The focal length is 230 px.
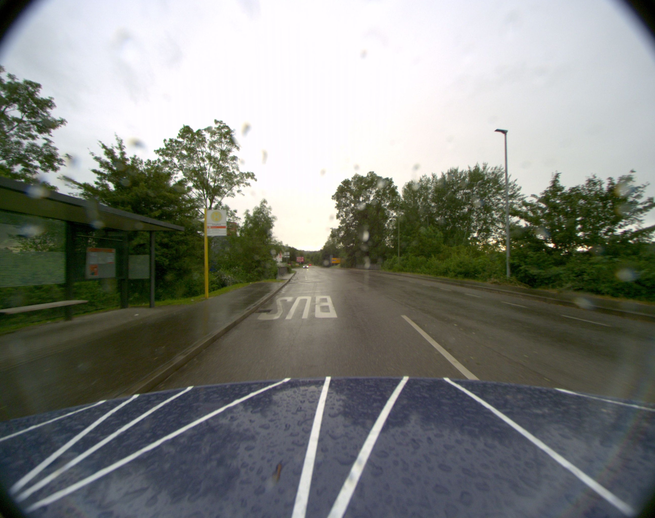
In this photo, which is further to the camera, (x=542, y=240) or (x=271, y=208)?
(x=271, y=208)

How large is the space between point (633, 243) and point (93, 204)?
24058 millimetres

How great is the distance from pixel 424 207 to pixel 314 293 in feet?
123

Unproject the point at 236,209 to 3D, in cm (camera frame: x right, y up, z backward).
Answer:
(-1016, 569, -2522)

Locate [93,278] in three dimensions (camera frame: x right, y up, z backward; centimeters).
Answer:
(-614, -44, -600)

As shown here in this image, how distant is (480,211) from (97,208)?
41.4 m

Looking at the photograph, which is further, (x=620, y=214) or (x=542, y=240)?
(x=542, y=240)

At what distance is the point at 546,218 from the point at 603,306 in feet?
24.7

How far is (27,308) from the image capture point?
6022mm

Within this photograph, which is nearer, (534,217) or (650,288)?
(650,288)

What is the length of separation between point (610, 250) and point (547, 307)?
17.8ft

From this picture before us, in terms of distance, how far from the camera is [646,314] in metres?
7.41

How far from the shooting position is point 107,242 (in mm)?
6462

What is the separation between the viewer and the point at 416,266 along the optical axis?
24.6 meters

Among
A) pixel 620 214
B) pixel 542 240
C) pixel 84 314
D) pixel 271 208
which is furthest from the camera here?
pixel 271 208

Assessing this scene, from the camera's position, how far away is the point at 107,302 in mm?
8031

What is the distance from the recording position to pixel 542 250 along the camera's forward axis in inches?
459

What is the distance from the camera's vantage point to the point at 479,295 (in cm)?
1059

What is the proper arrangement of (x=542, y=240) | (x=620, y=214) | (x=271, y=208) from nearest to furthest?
(x=620, y=214)
(x=542, y=240)
(x=271, y=208)

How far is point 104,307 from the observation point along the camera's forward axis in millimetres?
8034

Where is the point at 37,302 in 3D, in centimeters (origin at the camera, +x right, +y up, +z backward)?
(-767, -107, -605)

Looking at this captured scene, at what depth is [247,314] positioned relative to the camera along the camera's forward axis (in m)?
6.96

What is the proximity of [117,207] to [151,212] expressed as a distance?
3.90 ft
